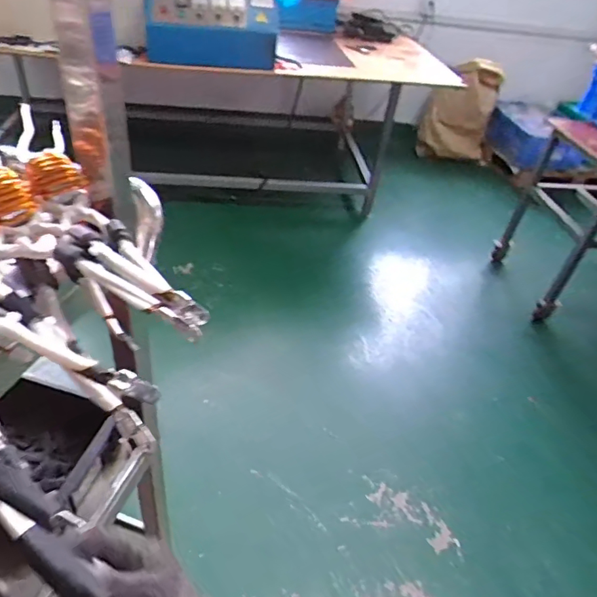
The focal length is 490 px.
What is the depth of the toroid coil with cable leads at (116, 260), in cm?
43.1
